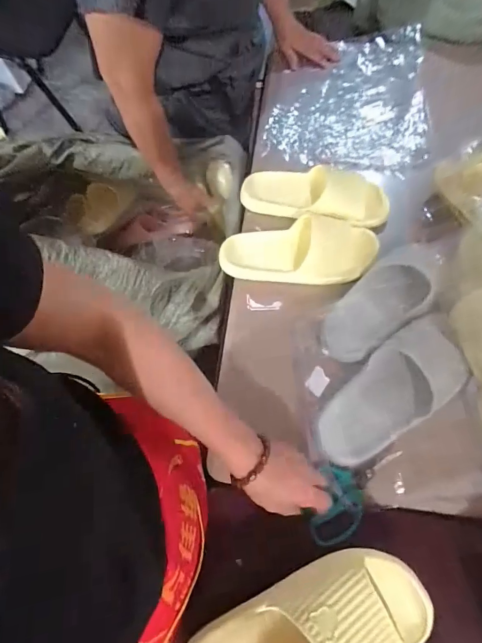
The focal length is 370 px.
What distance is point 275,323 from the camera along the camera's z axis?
57.9cm

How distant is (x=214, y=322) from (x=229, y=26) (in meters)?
0.53

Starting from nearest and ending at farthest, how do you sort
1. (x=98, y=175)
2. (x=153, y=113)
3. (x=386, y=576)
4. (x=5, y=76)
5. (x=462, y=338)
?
(x=386, y=576)
(x=462, y=338)
(x=153, y=113)
(x=98, y=175)
(x=5, y=76)

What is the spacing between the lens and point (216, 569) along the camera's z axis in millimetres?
443

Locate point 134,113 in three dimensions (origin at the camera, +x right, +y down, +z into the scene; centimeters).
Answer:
(-19.4, -37.9, 67.2)

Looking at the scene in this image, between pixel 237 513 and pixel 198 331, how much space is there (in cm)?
34.5

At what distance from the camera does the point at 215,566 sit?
44.6 centimetres

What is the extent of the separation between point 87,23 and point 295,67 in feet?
1.47

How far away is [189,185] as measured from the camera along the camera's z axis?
0.83 meters

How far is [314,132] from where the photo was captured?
2.361 feet

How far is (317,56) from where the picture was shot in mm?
777

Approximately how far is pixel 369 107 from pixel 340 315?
472 mm

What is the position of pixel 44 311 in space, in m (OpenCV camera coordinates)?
(-0.148, -0.007, 0.278)

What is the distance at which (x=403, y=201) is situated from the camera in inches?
25.64

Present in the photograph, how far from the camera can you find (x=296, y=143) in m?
0.71

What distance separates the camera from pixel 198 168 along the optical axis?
0.79m

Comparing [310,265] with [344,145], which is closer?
[310,265]

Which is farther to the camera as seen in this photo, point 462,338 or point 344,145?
point 344,145

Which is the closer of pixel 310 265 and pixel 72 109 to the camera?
pixel 310 265

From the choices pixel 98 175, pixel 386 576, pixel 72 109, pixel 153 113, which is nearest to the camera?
pixel 386 576

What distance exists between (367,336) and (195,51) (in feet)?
1.83

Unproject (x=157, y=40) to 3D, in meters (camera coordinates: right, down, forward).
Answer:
(-0.116, -0.390, 0.513)

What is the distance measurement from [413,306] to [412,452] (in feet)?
0.64
